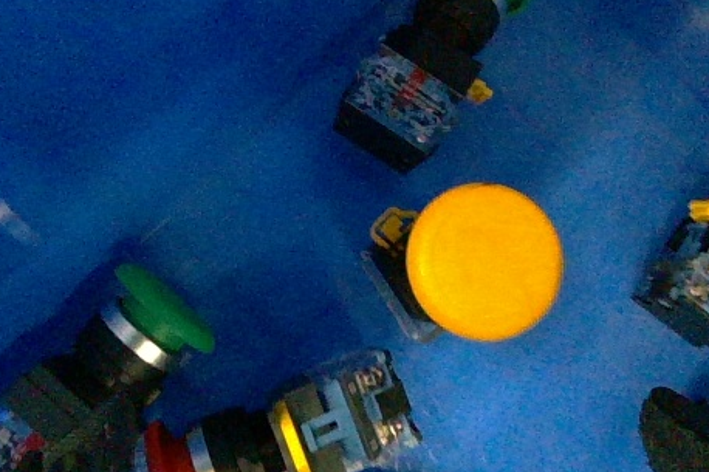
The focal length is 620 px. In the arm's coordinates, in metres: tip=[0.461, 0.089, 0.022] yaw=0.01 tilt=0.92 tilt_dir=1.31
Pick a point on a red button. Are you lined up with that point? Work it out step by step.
Red button: pixel (231, 463)
Where the gripper would land, going straight down: (247, 445)
Offset right in the image ≈ -0.005 m
Offset up in the image ≈ -0.005 m
Image right, in the arm's axes = (cos(yaw), sin(yaw)) = (cos(0.01), sin(0.01)) = (1.000, 0.010)
Image up, in the arm's axes = (-sin(yaw), cos(yaw)) = (-0.010, 1.000)
Move = offset right * image right + offset up * image up = -0.005 * (1.000, 0.010) + (-0.005) * (-0.010, 1.000) = (-0.005, -0.005) m
Target = tip + move = (0.461, 0.089) + (-0.005, -0.005) = (0.456, 0.084) m
Length of the move = sqrt((-0.005)^2 + (-0.005)^2) = 0.007 m
Lined up (within 0.02 m)? 0.007 < 0.02, so yes
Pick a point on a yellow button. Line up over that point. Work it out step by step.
Yellow button: pixel (483, 260)
Where the gripper would land, going straight down: (247, 445)
Offset right in the image ≈ 0.036 m
Offset up in the image ≈ 0.039 m
Image right, in the arm's axes = (cos(yaw), sin(yaw)) = (cos(0.01), sin(0.01)) = (1.000, 0.010)
Image up, in the arm's axes = (-sin(yaw), cos(yaw)) = (-0.010, 1.000)
Move = offset right * image right + offset up * image up = 0.036 * (1.000, 0.010) + 0.039 * (-0.010, 1.000) = (0.036, 0.039) m
Target = tip + move = (0.461, 0.089) + (0.036, 0.039) = (0.497, 0.128) m
Length of the move = sqrt(0.036^2 + 0.039^2) = 0.053 m
Lined up before the move (within 0.02 m)? 0.053 >= 0.02, so no
